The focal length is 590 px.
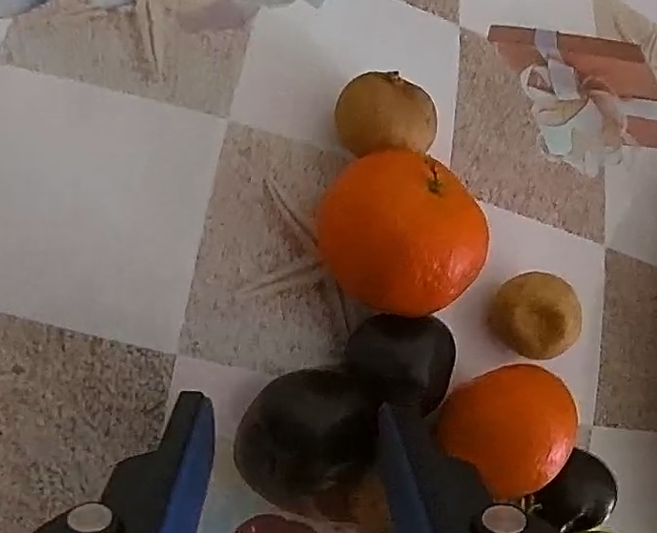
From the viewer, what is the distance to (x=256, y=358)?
14.0 cm

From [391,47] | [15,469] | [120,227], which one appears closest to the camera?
[15,469]

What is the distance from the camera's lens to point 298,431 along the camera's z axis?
12.1 centimetres

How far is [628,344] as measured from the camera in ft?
0.612

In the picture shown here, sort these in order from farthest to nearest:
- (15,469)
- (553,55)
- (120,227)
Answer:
(553,55), (120,227), (15,469)

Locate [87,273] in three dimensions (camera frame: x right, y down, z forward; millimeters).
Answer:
(-56, 2, 129)

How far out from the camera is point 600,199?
0.633ft

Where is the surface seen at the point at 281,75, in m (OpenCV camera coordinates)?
(-0.013, -0.053, 0.157)

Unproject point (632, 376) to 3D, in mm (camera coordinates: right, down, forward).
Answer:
(108, 39, 185)

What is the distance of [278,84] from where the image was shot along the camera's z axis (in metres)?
0.156

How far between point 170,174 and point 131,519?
3.47 inches

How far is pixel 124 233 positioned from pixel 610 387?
0.160 metres

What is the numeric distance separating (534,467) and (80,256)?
119 millimetres

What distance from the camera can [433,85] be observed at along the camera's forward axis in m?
0.175

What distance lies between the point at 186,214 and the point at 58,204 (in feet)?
0.104

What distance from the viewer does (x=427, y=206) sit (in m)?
0.126

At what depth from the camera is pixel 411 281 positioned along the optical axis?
128mm

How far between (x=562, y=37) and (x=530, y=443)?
156 mm

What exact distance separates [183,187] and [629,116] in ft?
0.580

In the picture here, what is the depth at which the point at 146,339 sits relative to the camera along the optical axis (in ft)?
0.431

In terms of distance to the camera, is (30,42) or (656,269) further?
(656,269)

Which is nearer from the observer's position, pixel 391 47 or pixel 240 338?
pixel 240 338

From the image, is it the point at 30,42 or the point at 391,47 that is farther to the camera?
the point at 391,47
